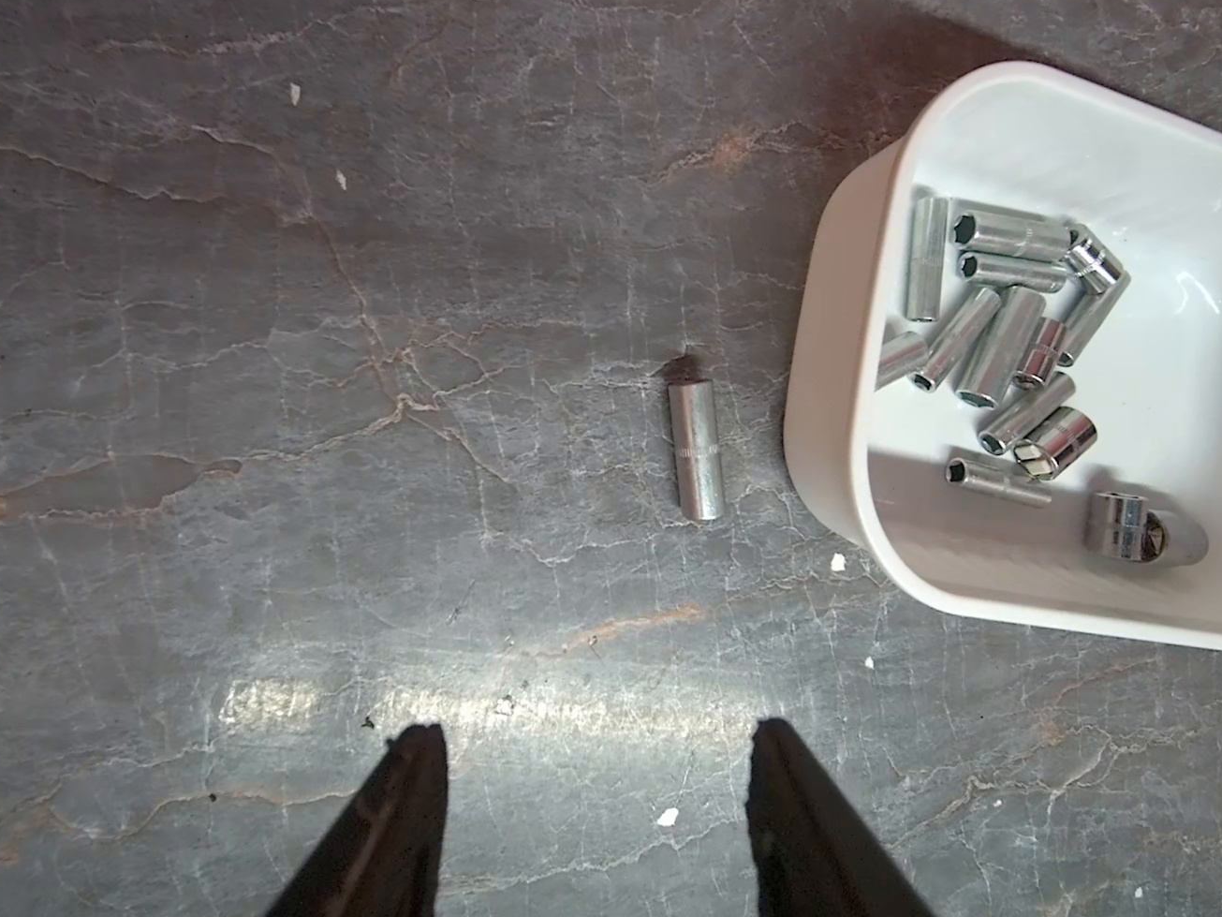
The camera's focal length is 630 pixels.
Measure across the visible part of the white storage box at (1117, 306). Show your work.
Physical size ≈ 16.4 cm
Edges: (1064, 627), (1151, 107)
Apparent size = √((1151 − 1064)² + (627 − 107)²) = 527 px
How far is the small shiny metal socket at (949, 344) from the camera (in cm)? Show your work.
Physical size ≈ 5.0 cm
Edges: (917, 386), (993, 289)
Apparent size = √((993 − 917)² + (386 − 289)²) = 123 px
Depth = focal length × physical size ÷ apparent size = 630 × 5.0 ÷ 123 = 25.6 cm
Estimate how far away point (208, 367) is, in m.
0.205
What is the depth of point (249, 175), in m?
0.206
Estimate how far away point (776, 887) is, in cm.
8.3
